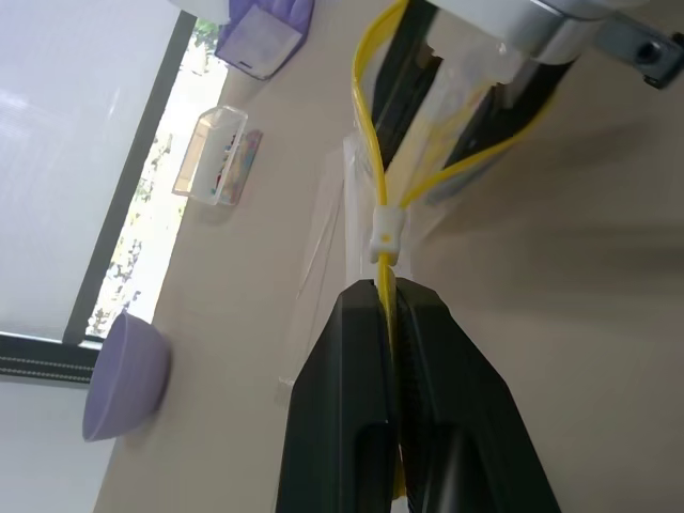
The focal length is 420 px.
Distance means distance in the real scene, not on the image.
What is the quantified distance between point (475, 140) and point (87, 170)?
70.5 centimetres

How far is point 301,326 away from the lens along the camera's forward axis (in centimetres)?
25.8

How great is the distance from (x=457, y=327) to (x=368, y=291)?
2.0 centimetres

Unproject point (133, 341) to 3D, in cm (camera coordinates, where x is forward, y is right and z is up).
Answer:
(39.2, -19.5, -7.6)

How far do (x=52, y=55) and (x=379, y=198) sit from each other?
745 millimetres

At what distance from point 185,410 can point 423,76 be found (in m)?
0.34

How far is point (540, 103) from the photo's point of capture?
13.1 cm

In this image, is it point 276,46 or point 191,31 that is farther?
point 191,31

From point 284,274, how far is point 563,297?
191mm

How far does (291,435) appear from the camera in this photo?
62mm

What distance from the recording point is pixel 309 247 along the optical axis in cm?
27.7

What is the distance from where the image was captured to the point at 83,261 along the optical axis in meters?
0.68

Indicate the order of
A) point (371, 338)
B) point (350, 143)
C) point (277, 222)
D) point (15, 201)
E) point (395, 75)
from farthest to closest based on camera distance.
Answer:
point (15, 201), point (277, 222), point (350, 143), point (395, 75), point (371, 338)

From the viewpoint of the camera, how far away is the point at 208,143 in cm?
45.9

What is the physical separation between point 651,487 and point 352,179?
198 mm

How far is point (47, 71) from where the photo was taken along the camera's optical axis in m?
0.63

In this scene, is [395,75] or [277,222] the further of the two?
[277,222]

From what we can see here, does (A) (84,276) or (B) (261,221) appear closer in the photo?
(B) (261,221)

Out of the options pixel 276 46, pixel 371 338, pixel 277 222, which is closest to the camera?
pixel 371 338

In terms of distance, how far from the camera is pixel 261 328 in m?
0.30

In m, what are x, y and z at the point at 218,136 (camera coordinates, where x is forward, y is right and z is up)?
(0.456, -0.133, 0.135)

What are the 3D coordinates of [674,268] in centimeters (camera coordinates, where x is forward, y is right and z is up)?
(11.8, 9.5, -0.2)

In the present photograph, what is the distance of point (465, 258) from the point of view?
0.586 ft
